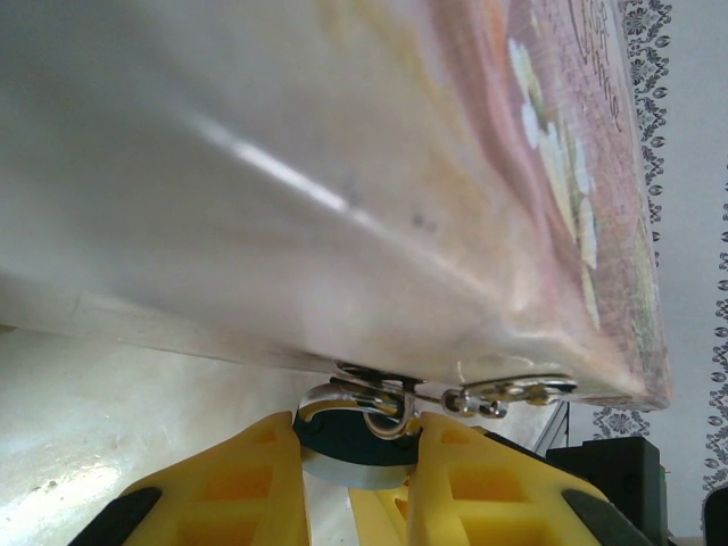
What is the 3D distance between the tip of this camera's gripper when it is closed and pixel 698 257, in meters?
0.629

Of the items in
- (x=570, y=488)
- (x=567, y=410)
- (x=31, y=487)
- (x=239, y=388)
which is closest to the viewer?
(x=570, y=488)

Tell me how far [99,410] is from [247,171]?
0.109 meters

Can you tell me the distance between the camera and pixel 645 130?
563 mm

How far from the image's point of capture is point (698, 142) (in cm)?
53.5

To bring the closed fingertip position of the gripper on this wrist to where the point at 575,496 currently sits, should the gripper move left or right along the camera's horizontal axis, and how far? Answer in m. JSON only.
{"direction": "right", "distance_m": 0.030}

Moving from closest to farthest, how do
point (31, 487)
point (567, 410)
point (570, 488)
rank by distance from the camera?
point (570, 488) < point (31, 487) < point (567, 410)

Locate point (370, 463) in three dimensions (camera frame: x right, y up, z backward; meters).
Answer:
(0.002, -0.034, -0.081)

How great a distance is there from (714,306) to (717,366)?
77 millimetres

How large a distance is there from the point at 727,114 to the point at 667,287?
8.40 inches

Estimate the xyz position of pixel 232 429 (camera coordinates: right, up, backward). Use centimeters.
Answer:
(-4.4, -5.4, -15.9)

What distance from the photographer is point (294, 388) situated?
184mm

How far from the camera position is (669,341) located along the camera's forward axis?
58.3cm

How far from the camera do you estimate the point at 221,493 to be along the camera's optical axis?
6.9 centimetres

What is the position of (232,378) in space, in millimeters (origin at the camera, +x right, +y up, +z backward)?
(-44, -36, -158)

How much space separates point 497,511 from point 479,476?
1.3 cm

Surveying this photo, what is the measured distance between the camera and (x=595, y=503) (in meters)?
0.060

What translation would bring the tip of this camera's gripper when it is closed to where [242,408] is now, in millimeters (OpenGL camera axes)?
(-42, -14, -69)

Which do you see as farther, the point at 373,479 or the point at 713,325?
the point at 713,325

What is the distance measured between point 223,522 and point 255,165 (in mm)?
47

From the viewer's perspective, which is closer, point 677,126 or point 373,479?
point 373,479

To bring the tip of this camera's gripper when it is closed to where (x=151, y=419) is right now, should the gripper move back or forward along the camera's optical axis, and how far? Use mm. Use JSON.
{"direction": "forward", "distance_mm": 40}

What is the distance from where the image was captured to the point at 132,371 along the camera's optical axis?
0.420 feet

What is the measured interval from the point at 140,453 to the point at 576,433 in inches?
27.40

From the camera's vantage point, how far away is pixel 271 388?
17.3 centimetres

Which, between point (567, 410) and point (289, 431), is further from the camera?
point (567, 410)

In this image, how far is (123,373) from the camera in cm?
12.6
